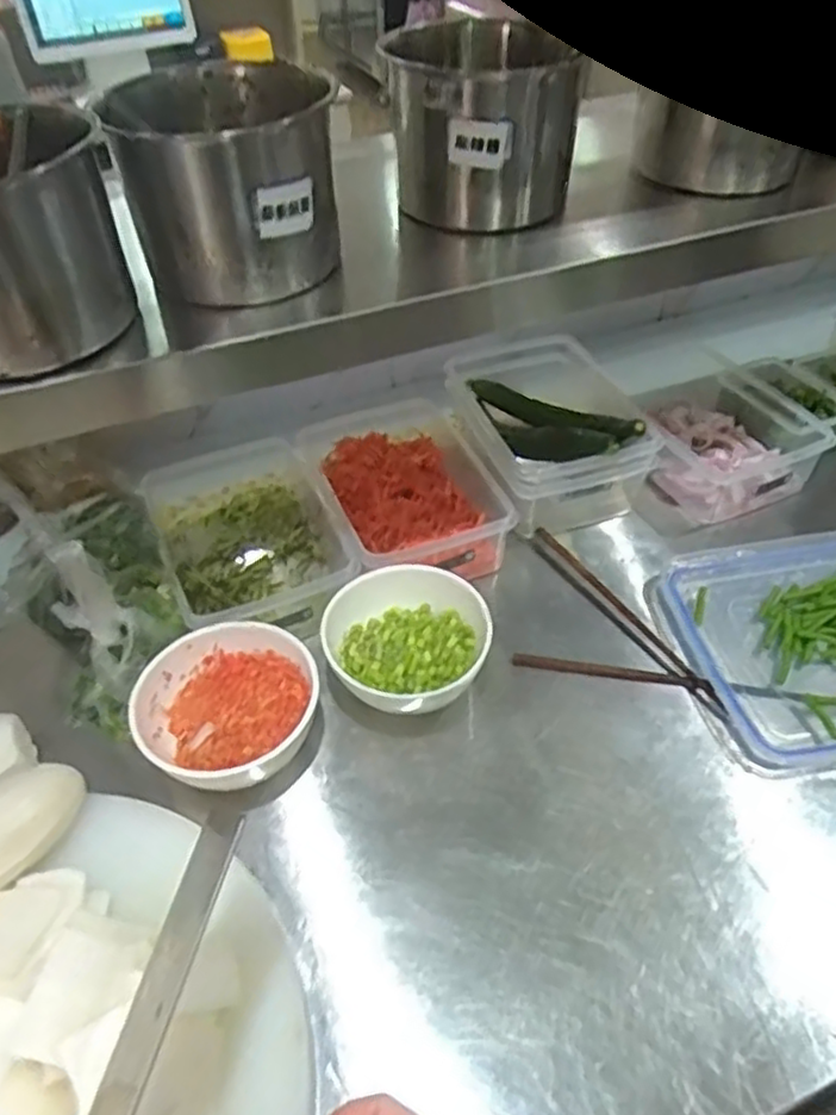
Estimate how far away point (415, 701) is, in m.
0.62
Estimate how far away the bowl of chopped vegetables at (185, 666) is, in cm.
61.2
